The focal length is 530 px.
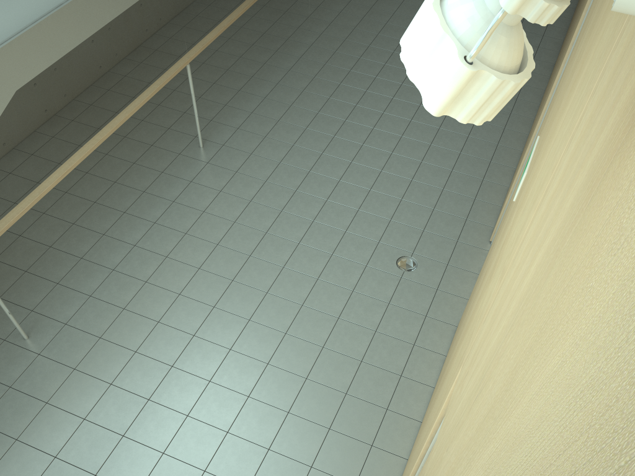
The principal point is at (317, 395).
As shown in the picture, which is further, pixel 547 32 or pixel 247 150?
pixel 547 32

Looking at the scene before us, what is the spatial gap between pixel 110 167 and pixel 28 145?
0.92 meters

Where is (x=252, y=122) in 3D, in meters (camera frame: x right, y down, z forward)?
(-0.70, -2.93, 5.64)

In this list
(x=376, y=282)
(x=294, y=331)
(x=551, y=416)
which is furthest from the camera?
(x=376, y=282)

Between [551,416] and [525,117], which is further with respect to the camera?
[525,117]

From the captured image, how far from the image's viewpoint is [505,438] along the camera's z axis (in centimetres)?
49

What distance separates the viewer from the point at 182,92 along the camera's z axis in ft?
19.3

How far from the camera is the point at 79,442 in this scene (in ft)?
11.9

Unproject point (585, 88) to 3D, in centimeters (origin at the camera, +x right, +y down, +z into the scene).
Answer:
(54, -62, 106)

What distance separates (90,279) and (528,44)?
14.7 ft

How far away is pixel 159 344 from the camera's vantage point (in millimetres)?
4089

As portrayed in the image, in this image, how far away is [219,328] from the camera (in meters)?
4.19

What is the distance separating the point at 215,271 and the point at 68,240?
1363 millimetres

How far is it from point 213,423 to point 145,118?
150 inches

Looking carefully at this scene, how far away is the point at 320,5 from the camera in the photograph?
23.2 ft

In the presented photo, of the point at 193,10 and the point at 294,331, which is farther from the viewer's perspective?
the point at 193,10

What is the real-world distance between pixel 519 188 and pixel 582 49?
2.39ft

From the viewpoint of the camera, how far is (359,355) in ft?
13.5

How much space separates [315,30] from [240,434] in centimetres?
580

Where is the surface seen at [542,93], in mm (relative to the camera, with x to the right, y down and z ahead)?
(2624, -3521, 6133)

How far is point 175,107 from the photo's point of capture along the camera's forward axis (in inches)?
226

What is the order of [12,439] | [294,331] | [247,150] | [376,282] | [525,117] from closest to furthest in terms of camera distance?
[12,439] → [294,331] → [376,282] → [247,150] → [525,117]

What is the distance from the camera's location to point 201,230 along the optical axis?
476 cm
